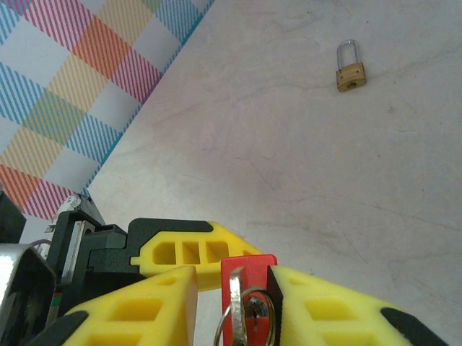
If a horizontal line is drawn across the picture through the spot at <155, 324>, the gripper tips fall above it.
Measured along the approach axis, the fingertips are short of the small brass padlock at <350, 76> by 26.7cm.
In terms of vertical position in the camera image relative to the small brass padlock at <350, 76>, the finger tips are further down.
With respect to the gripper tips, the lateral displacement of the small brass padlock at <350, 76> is 13.6cm to the right.
